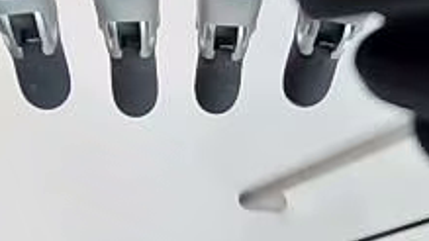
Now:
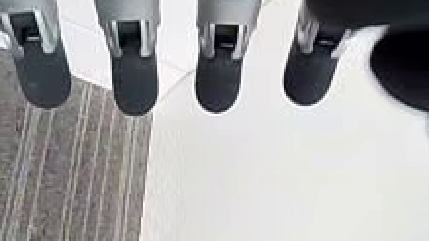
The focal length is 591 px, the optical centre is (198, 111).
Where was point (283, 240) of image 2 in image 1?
[34, 154]
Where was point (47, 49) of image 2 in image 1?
on the gripper
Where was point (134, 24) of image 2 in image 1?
on the gripper
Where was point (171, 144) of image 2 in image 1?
out of view
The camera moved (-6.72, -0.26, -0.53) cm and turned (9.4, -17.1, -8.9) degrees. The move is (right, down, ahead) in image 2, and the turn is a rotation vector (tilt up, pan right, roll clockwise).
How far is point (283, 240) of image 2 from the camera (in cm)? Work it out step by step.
Match in image 1: (34, 154)
Lens distortion: small
With the camera's turn undone = (34, 154) rotated by (-9.4, 17.1, 8.9) degrees = (200, 238)
Disparity in x = 200 - 283 = -83 px
Pixels from centre = 200 - 198 = 2 px
Depth = (focal length · move right - pixels from centre · move ahead) / disparity = (591 · (-6.72) - 2 · (-0.53)) / (-83) = (-3971.52 - (-1.06)) / (-83) = -3970.46 / (-83) = 47.8 cm
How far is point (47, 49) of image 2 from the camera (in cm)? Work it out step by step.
Match in image 1: it moves with the camera, so can't triangulate
Estimated depth ≈ 14.5 cm
